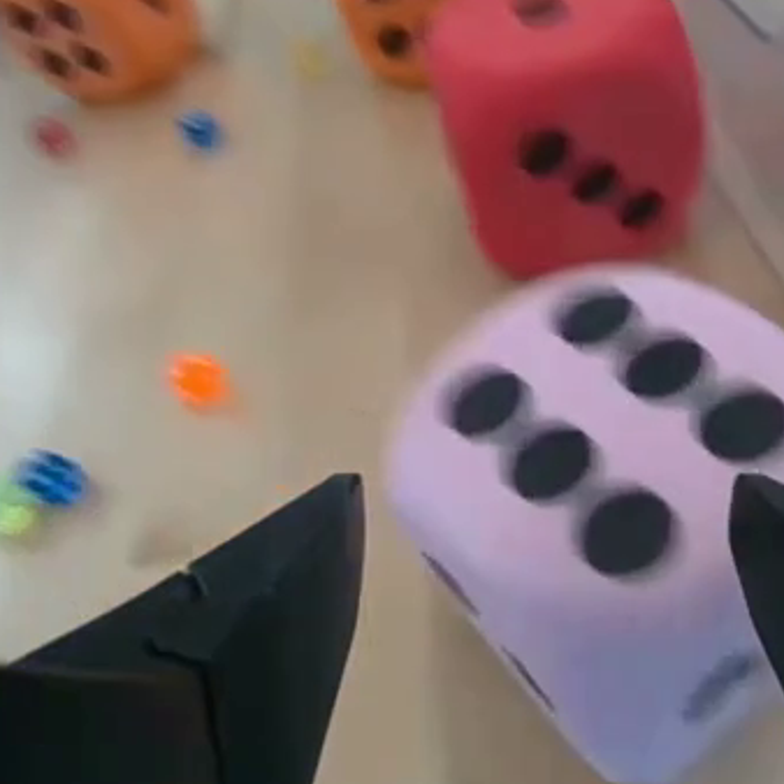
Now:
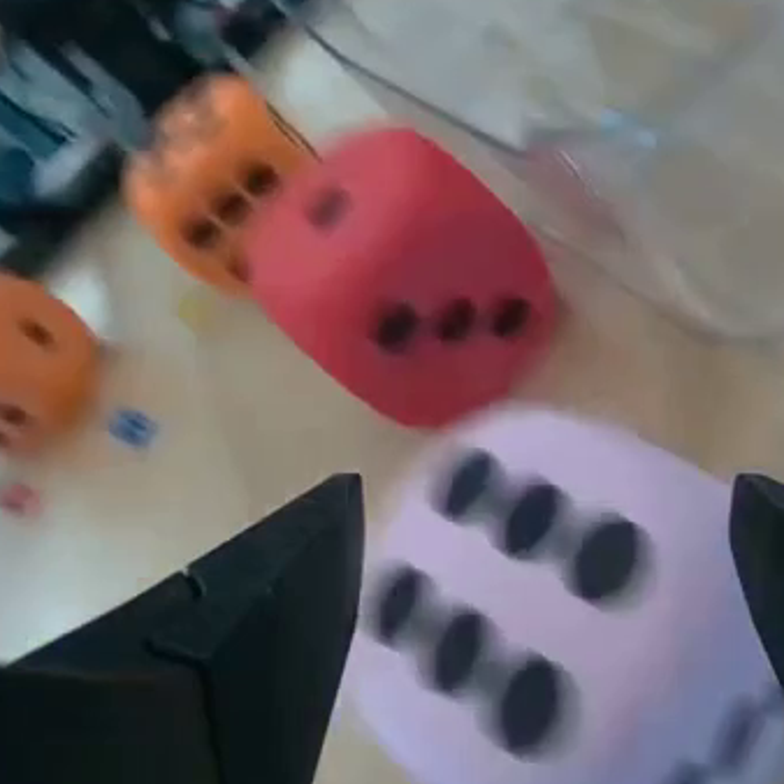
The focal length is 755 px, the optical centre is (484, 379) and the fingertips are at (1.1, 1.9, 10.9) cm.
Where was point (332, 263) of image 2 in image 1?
[526, 59]
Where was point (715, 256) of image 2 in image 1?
out of view
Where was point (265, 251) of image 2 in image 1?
[455, 14]
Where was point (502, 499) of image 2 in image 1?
[634, 340]
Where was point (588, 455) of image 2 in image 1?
[744, 332]
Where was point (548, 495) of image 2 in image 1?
[694, 351]
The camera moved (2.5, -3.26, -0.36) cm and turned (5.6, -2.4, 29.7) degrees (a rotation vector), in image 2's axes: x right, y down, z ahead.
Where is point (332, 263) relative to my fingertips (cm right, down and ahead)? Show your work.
In image 1: (526, 59)
Lens distortion: small
Without the rotation = (526, 59) rotated by (-5.6, 2.4, -29.7) degrees = (414, 153)
Shift in y = 153 − 263 = -110 px
Pixels from centre = 153 − 379 = -226 px
Depth = (focal length × move down − pixels from centre × move ahead) / shift = (755 × (-3.26) − (-226) × (-0.36)) / (-110) = (-2461.3 − 81.36) / (-110) = -2542.66 / (-110) = 23.1 cm
Right of the camera = (x − centre x) × depth / focal length = (332 − 484) × 23.1 / 755 = -4.7 cm
Down from the camera = (y − centre y) × depth / focal length = (263 − 379) × 23.1 / 755 = -3.5 cm
From the fingertips = (right, down, depth) − fingertips = (-4.7, -3.5, 23.1) − (1.1, 1.9, 10.9) = (-5.8, -5.4, 12.2) cm
Between the fingers? no
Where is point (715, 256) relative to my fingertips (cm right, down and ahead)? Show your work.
In image 1: out of view, so can't triangulate
Depth ≈ 25.4 cm
Right of the camera = (x − centre x) × depth / focal length = (715 − 484) × 25.4 / 755 = 7.8 cm
Down from the camera = (y − centre y) × depth / focal length = (256 − 379) × 25.4 / 755 = -4.1 cm
From the fingertips = (right, down, depth) − fingertips = (7.8, -4.1, 25.4) − (1.1, 1.9, 10.9) = (6.7, -6.0, 14.5) cm
Between the fingers? no
